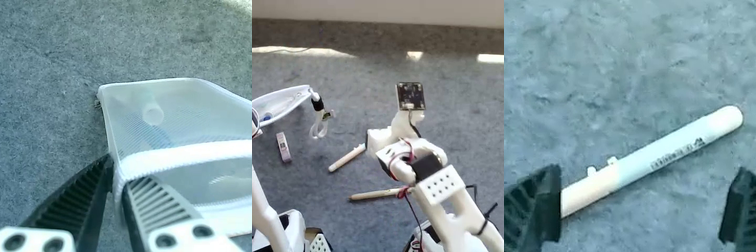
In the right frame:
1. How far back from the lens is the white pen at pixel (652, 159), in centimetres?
21.9
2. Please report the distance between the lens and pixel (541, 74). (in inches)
9.9
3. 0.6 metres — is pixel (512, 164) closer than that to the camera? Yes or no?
yes
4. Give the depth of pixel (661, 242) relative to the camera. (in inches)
8.5
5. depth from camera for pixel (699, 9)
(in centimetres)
23.8
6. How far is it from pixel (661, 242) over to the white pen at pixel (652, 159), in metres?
0.037
